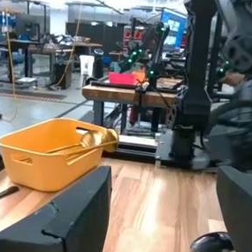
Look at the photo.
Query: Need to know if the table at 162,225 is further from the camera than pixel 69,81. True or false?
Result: false
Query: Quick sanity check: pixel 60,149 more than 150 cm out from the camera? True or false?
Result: false
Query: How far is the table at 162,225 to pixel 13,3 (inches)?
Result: That's roughly 226.4 in.
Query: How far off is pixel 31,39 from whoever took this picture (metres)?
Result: That's 5.306 m.
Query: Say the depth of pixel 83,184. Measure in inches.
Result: Its depth is about 3.4 in.
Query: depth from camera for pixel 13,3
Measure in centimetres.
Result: Roughly 526.5 cm from the viewpoint.
